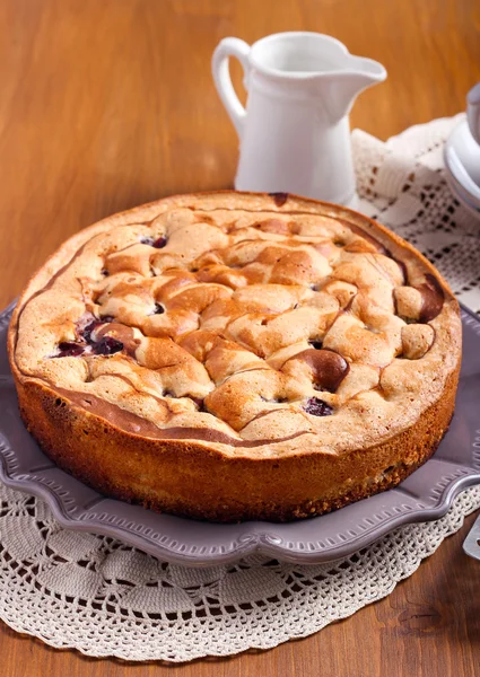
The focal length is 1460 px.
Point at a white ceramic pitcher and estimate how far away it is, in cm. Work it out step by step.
Position in the image: (294, 113)
Edge pixels: (282, 34), (307, 196)
Span in the image = √((307 - 282)² + (196 - 34)²) = 164 px
Real span ≈ 10.5 cm
Distance = focal length · real span / span in the image = 1460 · 10.5 / 164 = 93.5 cm
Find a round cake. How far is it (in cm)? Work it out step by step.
Position in the image: (236, 358)
Edge pixels: (9, 351), (460, 358)
Span in the image = √((460 - 9)² + (358 - 351)²) = 451 px
Real span ≈ 23.7 cm
Distance = focal length · real span / span in the image = 1460 · 23.7 / 451 = 76.7 cm
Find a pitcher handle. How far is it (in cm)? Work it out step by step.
Position in the image: (226, 79)
Edge pixels: (227, 37), (240, 137)
Span in the image = √((240 - 227)² + (137 - 37)²) = 101 px
Real span ≈ 6.6 cm
Distance = focal length · real span / span in the image = 1460 · 6.6 / 101 = 95.4 cm
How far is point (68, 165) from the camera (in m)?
1.037
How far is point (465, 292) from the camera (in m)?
0.914
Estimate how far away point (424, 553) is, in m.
0.743
